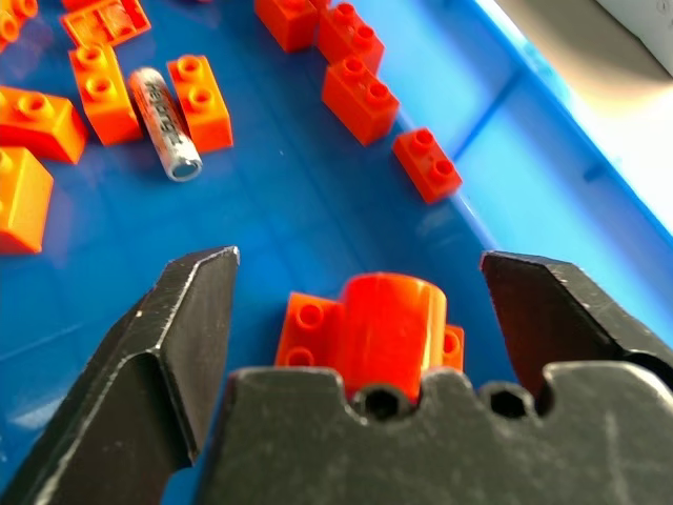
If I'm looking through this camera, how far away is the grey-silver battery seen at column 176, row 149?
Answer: Roughly 15.3 centimetres from the viewpoint.
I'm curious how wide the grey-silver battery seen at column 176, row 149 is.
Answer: About 1.3 centimetres, judging by the image.
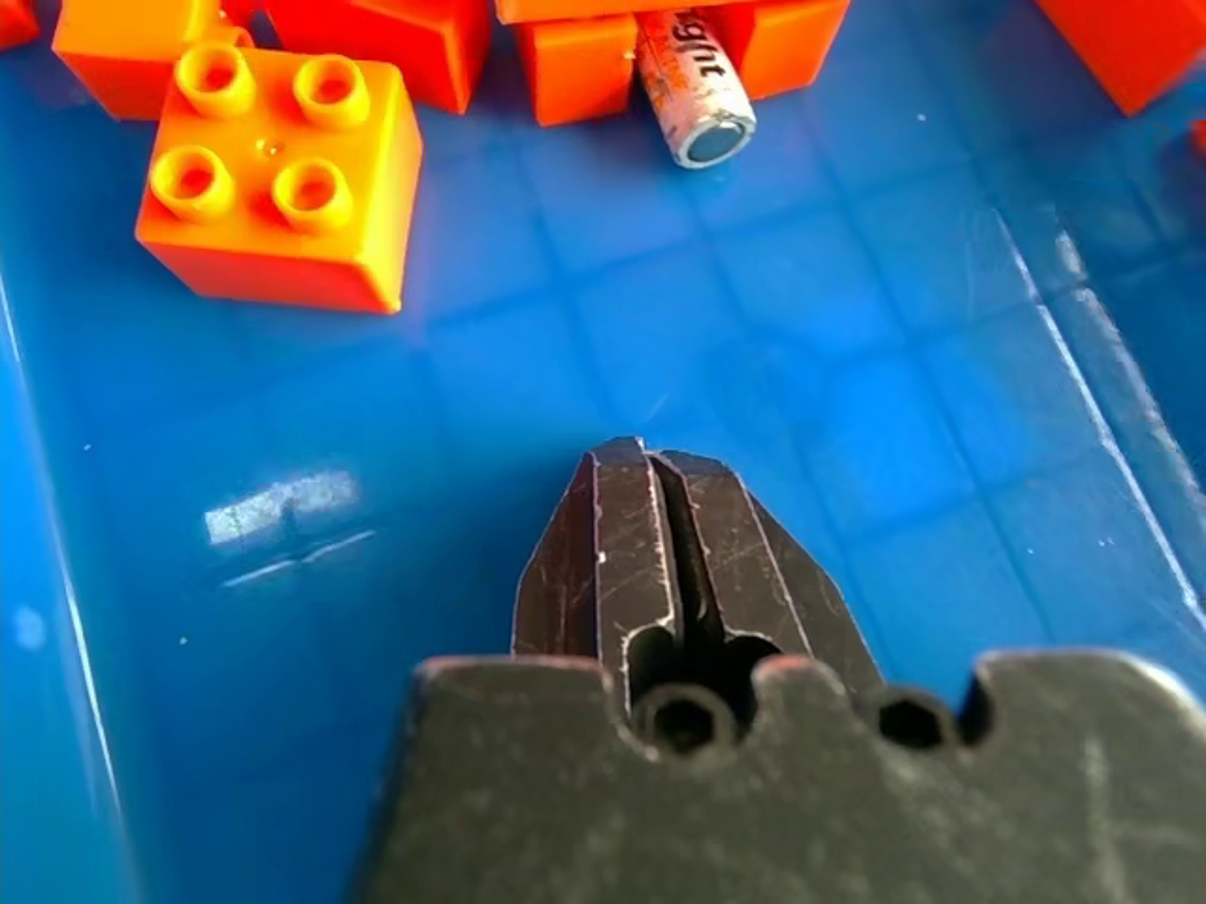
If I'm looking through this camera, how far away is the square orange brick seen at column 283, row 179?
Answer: Roughly 9.2 centimetres from the viewpoint.
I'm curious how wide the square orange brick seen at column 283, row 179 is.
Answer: About 3.4 centimetres, judging by the image.
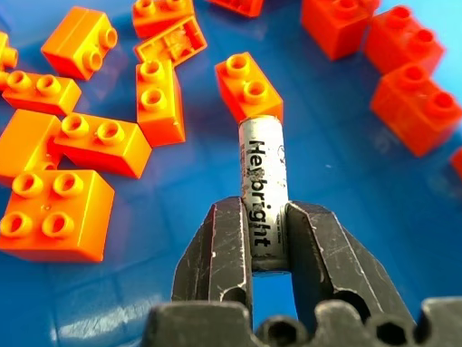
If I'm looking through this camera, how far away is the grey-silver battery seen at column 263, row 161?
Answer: Roughly 10.7 centimetres from the viewpoint.
